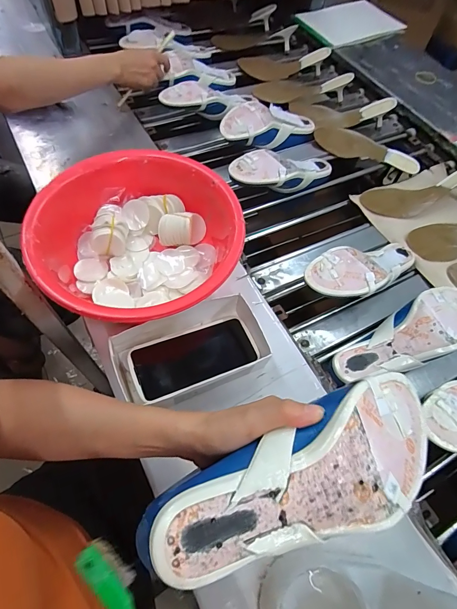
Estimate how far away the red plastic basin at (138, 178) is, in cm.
49.8
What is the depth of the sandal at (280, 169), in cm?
68.6
